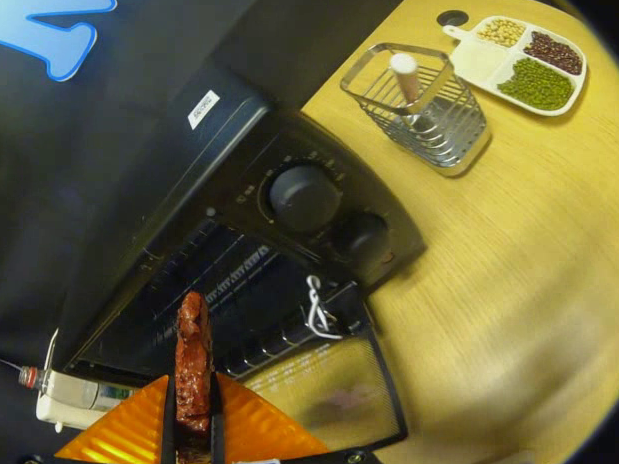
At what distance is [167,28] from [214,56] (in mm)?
84

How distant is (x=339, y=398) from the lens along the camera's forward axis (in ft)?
0.700

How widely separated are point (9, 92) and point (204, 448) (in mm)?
569

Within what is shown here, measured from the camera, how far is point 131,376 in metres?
0.270

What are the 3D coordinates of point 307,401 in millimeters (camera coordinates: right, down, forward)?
(10, 152, 230)

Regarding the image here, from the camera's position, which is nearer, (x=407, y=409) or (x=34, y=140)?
(x=407, y=409)

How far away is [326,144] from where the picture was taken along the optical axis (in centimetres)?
16.3

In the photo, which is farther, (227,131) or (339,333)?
(339,333)

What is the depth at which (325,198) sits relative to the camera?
0.550 feet

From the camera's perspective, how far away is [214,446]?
0.236ft

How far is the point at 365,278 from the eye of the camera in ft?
0.831

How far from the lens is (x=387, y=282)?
0.276m

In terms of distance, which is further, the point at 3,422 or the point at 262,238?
the point at 3,422

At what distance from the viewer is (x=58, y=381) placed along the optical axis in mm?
281

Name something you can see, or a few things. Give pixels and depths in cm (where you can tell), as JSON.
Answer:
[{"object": "wooden worktop", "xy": [542, 256]}, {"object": "food", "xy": [193, 368], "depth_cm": 10.2}, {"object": "electric oven", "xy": [242, 207], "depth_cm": 16.5}, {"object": "wire basket", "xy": [428, 113]}]

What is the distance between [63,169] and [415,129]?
0.527 meters

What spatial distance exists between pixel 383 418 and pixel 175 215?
7.69 inches

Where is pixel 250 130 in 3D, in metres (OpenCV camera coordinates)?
(-0.024, -0.053, 0.140)
